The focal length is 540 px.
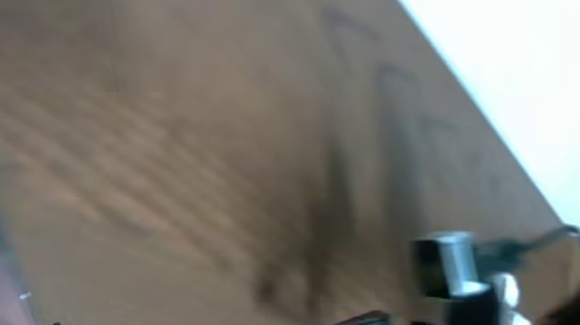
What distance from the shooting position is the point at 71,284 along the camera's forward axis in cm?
30.3

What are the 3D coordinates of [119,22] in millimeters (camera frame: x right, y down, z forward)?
(-104, -86, 336)

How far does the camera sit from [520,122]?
772 millimetres

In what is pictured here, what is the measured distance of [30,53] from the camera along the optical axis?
0.968ft

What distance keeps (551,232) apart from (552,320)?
753mm

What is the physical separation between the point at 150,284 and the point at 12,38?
16.1 centimetres

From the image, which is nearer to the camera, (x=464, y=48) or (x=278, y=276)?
(x=278, y=276)

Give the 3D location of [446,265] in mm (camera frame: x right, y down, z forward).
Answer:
(99, 65, 331)

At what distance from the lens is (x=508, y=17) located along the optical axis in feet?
1.91

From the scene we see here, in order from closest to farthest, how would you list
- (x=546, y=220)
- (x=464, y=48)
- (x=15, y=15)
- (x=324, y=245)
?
(x=15, y=15) < (x=324, y=245) < (x=464, y=48) < (x=546, y=220)

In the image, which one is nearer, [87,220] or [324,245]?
[87,220]

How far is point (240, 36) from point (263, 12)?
0.04 metres

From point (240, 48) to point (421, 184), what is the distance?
301 mm

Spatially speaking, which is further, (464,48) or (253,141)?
(464,48)

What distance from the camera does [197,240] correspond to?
370 mm

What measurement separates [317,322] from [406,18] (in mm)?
355

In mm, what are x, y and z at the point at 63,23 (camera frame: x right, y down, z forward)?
(-127, -78, 309)

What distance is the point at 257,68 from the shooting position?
42.3 cm

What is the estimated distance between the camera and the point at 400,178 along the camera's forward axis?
0.58 meters

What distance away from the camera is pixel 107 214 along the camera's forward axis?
322 millimetres

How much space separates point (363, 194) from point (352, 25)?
16.7 cm

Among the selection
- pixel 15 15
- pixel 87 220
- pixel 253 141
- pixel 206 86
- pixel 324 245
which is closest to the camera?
pixel 15 15

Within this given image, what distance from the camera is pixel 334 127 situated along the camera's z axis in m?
0.49
